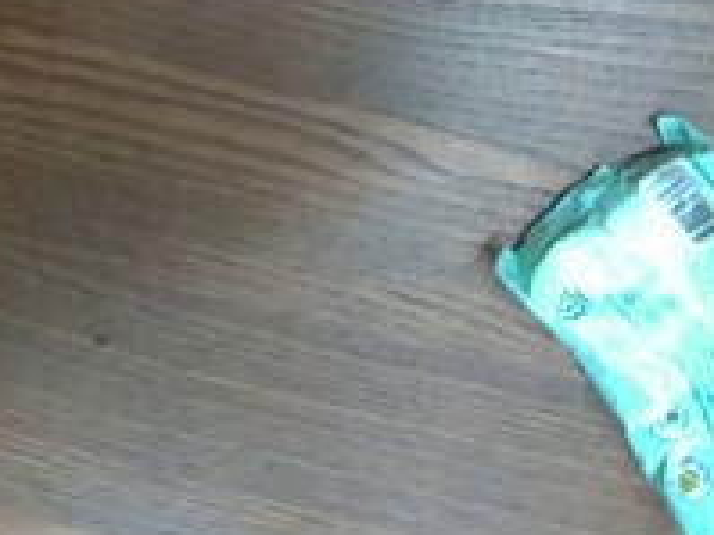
From this vantage point, how far off is point column 597, row 26? Use inches. Format: JSON
=> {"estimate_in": 14.5}
What's the camera's distance to point column 629, row 245? Use inches. Format: JSON
=> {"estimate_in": 14.3}
Let me know whether point column 87, row 37 is farther from the camera than 26 inches. Format: JSON
=> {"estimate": false}
